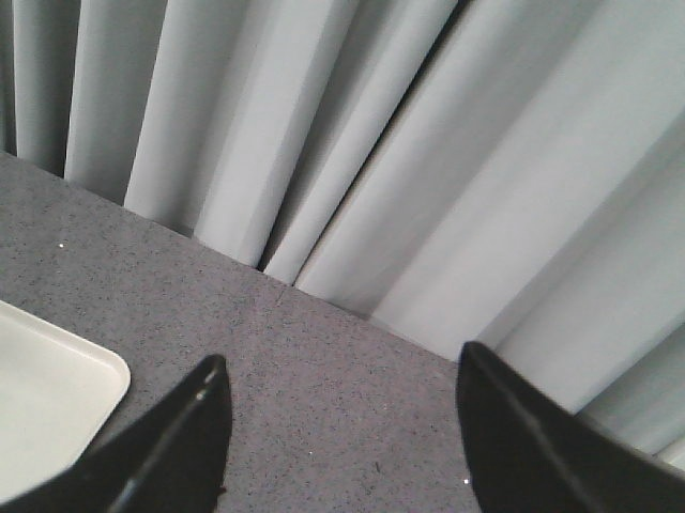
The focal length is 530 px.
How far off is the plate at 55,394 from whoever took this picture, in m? Approximately 0.461 m.
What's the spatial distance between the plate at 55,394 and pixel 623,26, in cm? Approximately 59.1 cm.
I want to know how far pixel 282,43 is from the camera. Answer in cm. Approximately 51.7 cm.
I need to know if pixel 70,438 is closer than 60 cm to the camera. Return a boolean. True
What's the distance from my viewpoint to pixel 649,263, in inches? Approximately 22.6 in.
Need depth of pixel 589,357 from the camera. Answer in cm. Approximately 65.0 cm.
